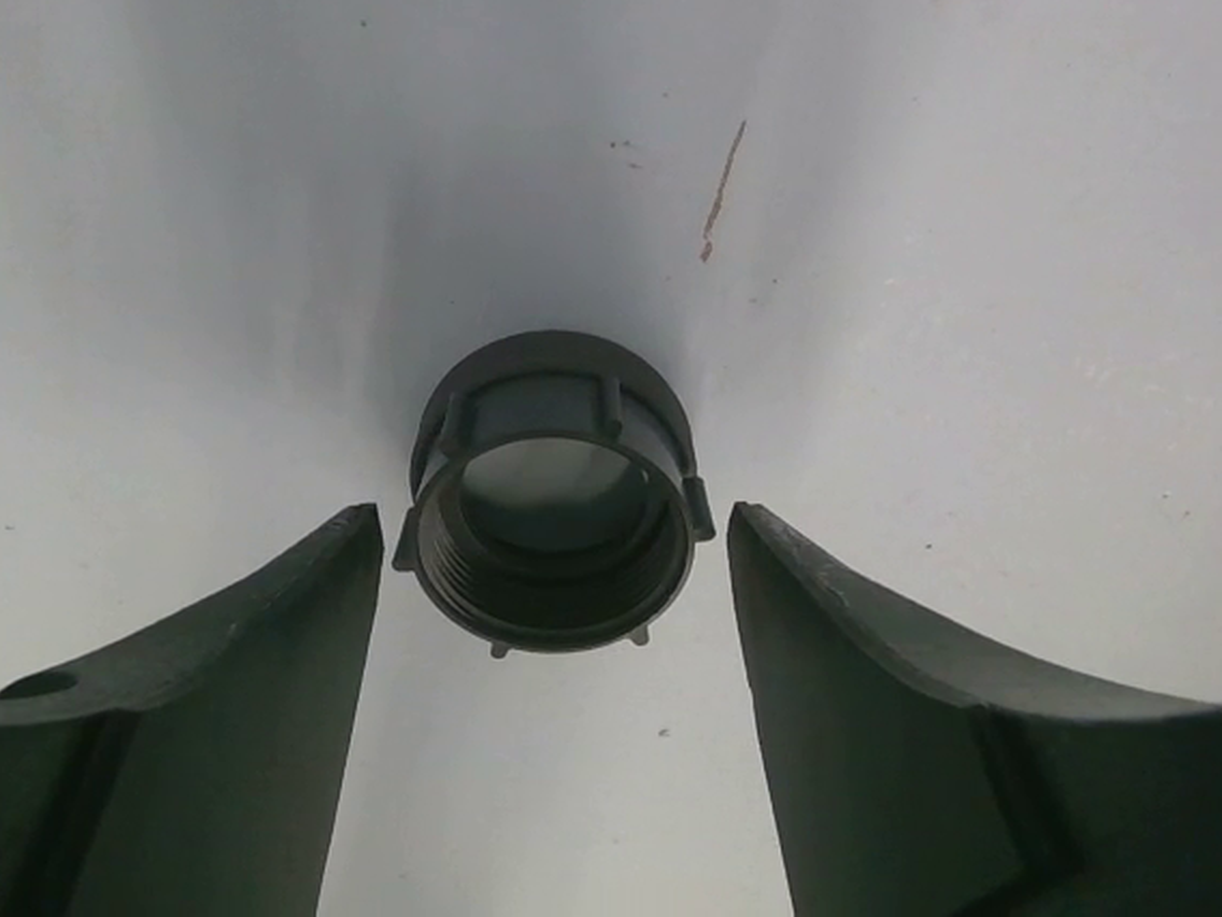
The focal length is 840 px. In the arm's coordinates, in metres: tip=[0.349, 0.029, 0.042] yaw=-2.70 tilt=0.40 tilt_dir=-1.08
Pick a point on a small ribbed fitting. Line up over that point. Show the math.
Small ribbed fitting: pixel (551, 517)
Spot straight below the gripper: (557, 448)
Offset right in the image ~ -0.001 m
Offset up in the image ~ -0.016 m
Image right, in the arm's axes = (cos(yaw), sin(yaw)) = (cos(-2.70), sin(-2.70)) = (-0.904, -0.427)
Image up, in the arm's axes = (-sin(yaw), cos(yaw)) = (0.427, -0.904)
Move = offset right * image right + offset up * image up = -0.001 * (-0.904, -0.427) + (-0.016) * (0.427, -0.904) = (-0.006, 0.015) m
New position = tip + move = (0.349, 0.029) + (-0.006, 0.015) = (0.343, 0.044) m
Distance to move = sqrt((-0.006)**2 + 0.015**2) = 0.016 m
Lined up already (within 0.02 m)? 0.016 < 0.02, so yes
